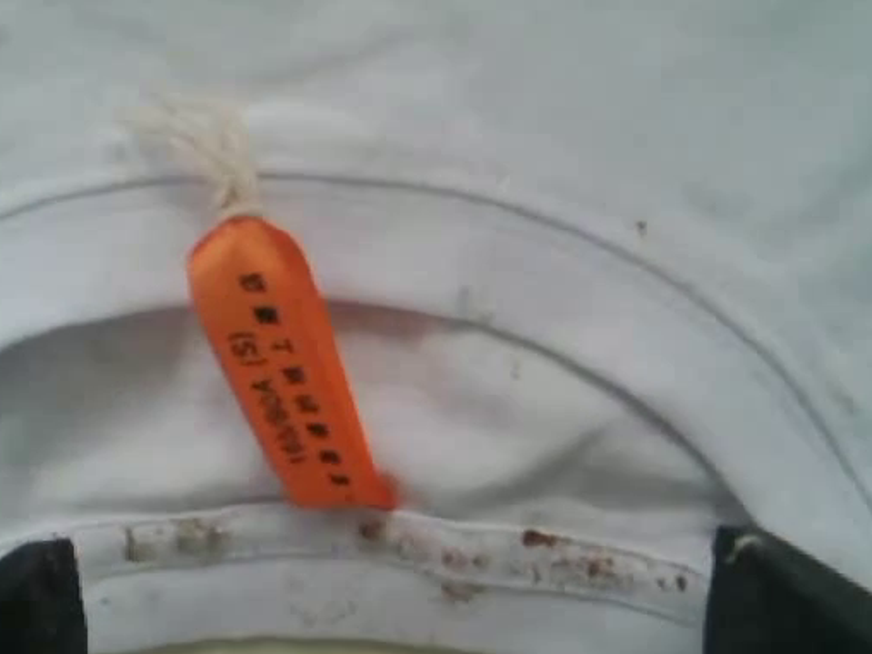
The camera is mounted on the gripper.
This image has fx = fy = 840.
Q: Find any collar and give the pixel.
A: (404, 589)
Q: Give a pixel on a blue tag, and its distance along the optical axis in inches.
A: I can't spot any blue tag.
